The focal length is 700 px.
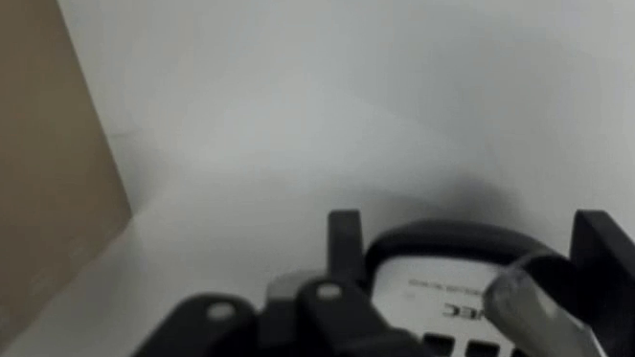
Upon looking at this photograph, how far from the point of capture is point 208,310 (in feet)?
0.383

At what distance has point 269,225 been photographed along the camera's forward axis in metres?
0.216

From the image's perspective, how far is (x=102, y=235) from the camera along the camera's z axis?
7.87 inches

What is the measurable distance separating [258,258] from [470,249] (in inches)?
2.87

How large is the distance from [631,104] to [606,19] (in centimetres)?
2.5

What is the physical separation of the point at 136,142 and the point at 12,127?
0.159 feet

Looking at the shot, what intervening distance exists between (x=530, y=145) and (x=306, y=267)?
0.077m

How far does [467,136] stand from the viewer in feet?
0.656

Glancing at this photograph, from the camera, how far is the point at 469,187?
0.205 m

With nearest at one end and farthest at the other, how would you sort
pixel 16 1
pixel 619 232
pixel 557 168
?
pixel 619 232
pixel 16 1
pixel 557 168

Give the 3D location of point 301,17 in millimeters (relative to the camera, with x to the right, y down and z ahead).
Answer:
(-4, -45, 195)

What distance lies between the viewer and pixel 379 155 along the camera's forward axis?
205 mm

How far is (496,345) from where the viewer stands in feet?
0.590

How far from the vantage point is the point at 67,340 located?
0.780 feet

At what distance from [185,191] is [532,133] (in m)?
0.104

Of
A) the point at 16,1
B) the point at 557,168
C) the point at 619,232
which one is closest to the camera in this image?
the point at 619,232

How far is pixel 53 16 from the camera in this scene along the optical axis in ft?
0.644

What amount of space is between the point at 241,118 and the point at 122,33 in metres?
0.041

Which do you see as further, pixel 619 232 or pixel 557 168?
pixel 557 168

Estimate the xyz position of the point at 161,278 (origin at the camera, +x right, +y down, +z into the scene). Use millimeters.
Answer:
(-50, 32, 226)

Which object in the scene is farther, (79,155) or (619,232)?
(79,155)

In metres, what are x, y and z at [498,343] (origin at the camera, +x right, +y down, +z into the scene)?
(0.046, 0.042, 0.179)

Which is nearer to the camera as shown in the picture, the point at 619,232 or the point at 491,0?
the point at 619,232
